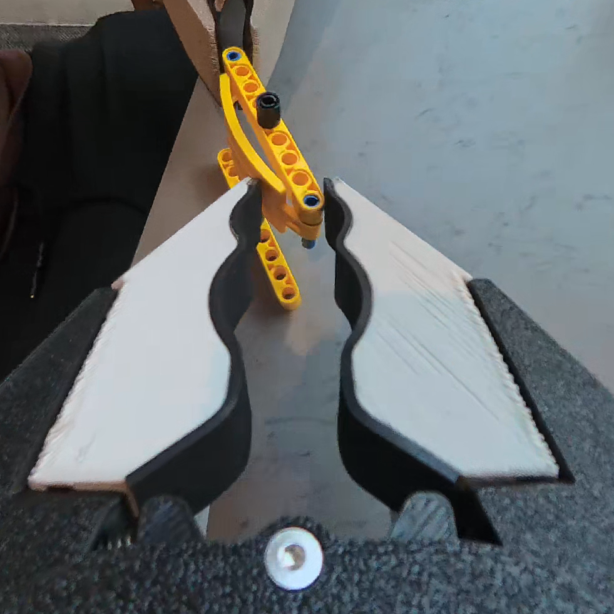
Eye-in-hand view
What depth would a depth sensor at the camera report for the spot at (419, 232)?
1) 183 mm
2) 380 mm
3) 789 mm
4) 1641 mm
1
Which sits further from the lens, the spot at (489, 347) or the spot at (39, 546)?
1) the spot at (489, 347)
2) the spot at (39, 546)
1
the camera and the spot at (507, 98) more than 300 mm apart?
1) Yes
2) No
2
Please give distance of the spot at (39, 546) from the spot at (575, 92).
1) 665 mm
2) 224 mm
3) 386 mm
2
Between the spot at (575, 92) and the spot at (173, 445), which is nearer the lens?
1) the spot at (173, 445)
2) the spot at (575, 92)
1
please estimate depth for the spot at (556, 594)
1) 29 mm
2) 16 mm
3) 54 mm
3
